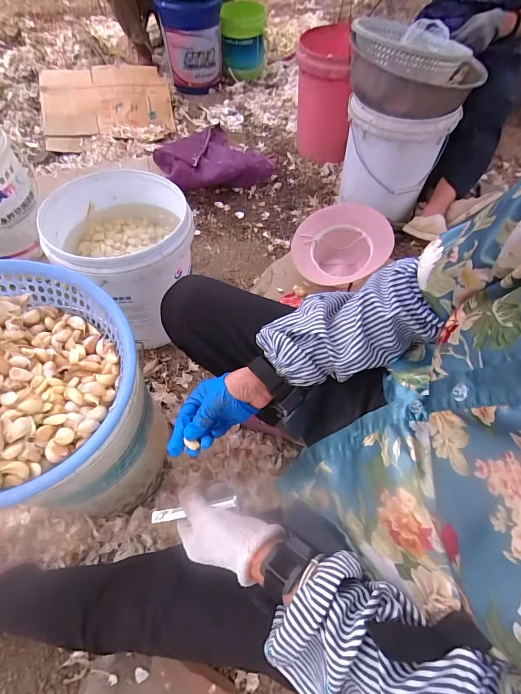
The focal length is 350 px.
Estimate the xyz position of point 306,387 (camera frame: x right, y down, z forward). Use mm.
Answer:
(59, 52, 445)

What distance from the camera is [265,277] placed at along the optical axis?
3.627 feet

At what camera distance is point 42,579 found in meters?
0.58

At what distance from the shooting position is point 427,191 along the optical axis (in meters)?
1.23

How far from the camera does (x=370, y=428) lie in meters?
0.36

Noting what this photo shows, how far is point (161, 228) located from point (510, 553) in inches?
35.13

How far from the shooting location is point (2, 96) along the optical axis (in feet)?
5.40

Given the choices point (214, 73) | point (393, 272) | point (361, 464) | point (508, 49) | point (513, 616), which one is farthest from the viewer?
point (214, 73)

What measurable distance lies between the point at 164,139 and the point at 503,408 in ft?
5.78

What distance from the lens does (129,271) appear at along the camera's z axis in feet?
2.24

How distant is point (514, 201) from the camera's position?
256 mm

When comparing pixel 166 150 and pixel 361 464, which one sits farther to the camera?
pixel 166 150

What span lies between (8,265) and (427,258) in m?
0.58

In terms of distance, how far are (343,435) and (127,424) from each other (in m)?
0.32

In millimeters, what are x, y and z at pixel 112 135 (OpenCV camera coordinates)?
(-631, -899, 1485)

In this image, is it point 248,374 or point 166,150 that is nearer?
point 248,374

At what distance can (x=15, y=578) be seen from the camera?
0.60m

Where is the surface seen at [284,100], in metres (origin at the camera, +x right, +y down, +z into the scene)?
(0.121, -1.245, 1.763)

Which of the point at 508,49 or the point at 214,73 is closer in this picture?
the point at 508,49

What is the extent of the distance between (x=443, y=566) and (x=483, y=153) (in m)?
1.23

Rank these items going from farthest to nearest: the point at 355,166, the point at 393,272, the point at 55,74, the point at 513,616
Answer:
the point at 55,74
the point at 355,166
the point at 393,272
the point at 513,616

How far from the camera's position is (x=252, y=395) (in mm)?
436

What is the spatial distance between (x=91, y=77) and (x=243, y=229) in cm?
116.1
